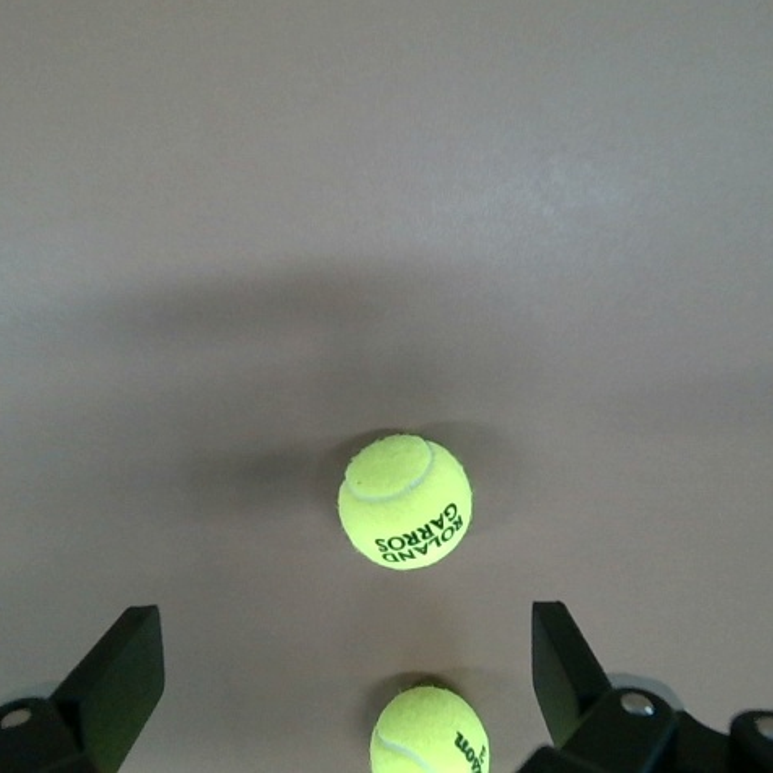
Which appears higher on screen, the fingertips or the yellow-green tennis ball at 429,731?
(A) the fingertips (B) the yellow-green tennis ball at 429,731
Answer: A
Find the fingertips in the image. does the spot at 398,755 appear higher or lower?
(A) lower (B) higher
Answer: A
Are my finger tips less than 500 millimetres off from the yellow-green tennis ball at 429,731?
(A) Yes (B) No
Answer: A
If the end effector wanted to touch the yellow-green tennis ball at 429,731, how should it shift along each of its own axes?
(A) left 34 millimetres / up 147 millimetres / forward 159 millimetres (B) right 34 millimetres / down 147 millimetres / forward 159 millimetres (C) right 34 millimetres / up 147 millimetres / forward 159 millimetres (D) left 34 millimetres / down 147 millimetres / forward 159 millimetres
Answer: B
